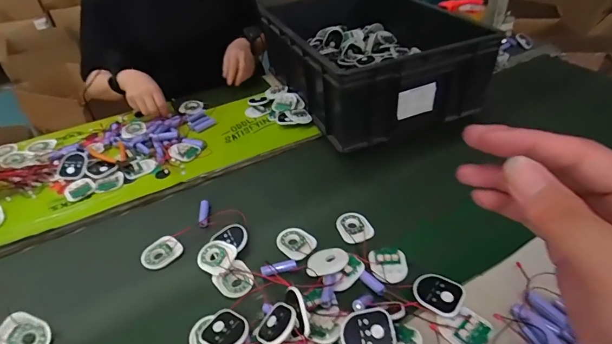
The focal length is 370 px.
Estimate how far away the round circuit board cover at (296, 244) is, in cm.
56.0
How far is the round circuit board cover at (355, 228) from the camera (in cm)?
57.3
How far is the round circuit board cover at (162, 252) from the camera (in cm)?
57.1
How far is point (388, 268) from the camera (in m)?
0.51
